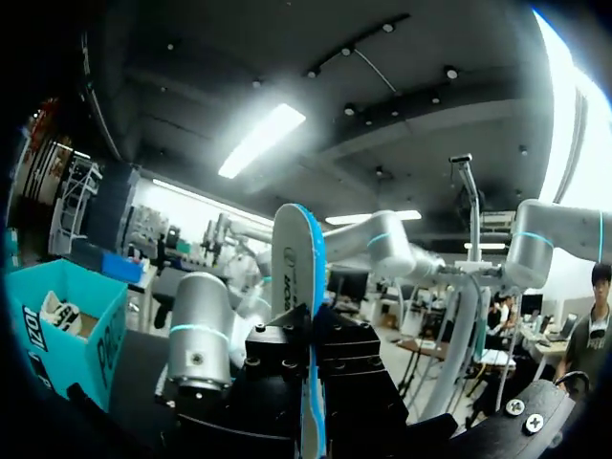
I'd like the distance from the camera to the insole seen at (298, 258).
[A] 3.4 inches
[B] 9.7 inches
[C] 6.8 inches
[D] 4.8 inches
D
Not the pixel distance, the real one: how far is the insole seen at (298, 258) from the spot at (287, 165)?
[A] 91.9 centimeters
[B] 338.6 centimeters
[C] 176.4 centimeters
B
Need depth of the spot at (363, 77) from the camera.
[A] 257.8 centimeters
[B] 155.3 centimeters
B
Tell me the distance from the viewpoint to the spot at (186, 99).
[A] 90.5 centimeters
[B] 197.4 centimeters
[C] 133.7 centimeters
B
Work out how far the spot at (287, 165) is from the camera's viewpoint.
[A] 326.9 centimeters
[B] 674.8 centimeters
A
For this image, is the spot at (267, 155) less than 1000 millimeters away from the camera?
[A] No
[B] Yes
A
